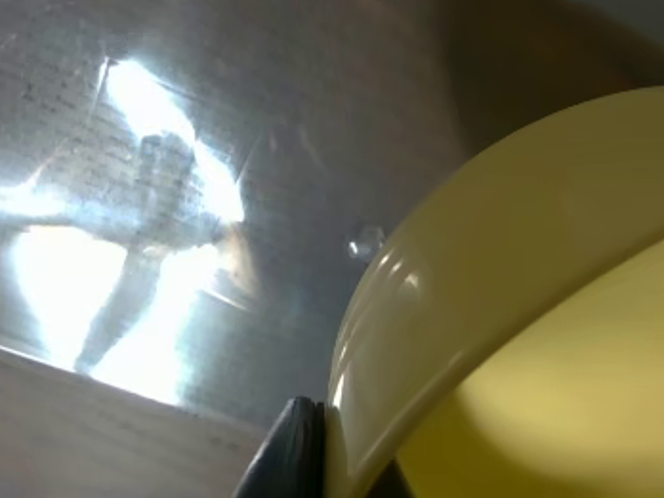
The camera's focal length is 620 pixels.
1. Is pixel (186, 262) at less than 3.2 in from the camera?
No.
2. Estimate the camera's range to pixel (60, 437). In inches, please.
Roughly 8 in from the viewpoint.
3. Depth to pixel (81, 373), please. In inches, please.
About 8 in from the camera.
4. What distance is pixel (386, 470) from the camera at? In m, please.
Close to 0.07 m.
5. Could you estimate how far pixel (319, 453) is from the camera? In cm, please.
Close to 8 cm.
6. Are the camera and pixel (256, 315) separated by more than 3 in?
Yes.
